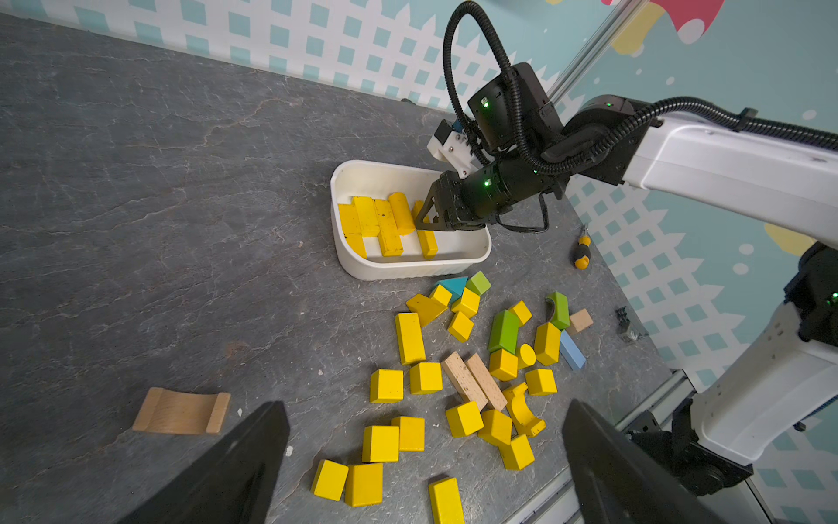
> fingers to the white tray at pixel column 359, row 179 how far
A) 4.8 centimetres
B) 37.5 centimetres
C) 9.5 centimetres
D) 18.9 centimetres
B) 37.5 centimetres
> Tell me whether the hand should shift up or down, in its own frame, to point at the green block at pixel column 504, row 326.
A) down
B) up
A) down
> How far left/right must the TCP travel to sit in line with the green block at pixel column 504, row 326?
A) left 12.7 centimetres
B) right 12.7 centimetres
B) right 12.7 centimetres
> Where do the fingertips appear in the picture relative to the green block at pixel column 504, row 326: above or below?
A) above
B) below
B) below
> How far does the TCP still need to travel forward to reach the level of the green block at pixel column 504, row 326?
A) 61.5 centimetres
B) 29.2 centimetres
B) 29.2 centimetres
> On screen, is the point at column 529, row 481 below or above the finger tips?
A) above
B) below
B) below
